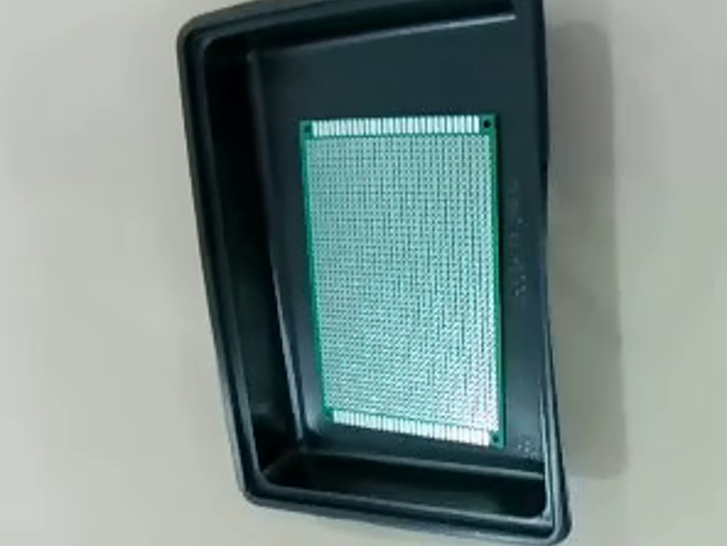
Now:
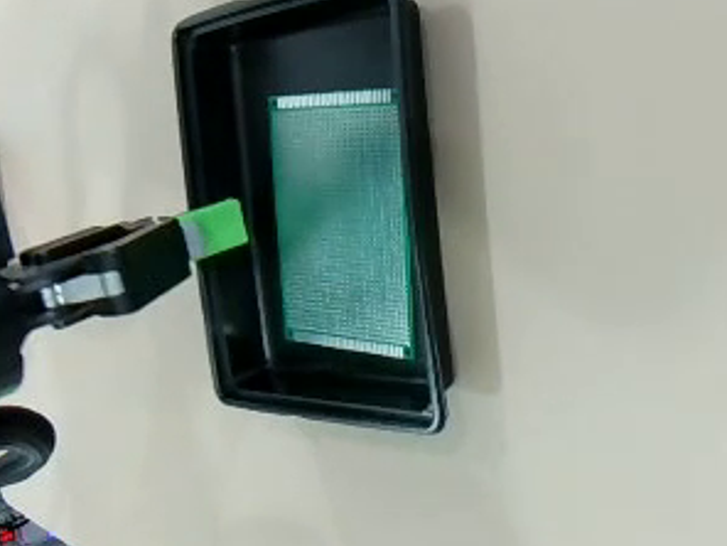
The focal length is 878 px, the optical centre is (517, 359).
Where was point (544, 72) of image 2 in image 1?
[708, 106]
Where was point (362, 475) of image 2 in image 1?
out of view
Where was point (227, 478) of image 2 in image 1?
out of view
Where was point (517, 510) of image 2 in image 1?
out of view
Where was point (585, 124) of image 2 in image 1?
out of view
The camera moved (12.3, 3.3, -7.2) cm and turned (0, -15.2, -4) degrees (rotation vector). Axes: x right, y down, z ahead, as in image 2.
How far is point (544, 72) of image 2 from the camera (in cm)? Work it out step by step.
Match in image 1: (708, 106)
Lens distortion: too large to triangulate
Depth ≈ 31.2 cm
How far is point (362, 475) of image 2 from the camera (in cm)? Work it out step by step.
Match in image 1: out of view, so can't triangulate
Depth ≈ 44.0 cm
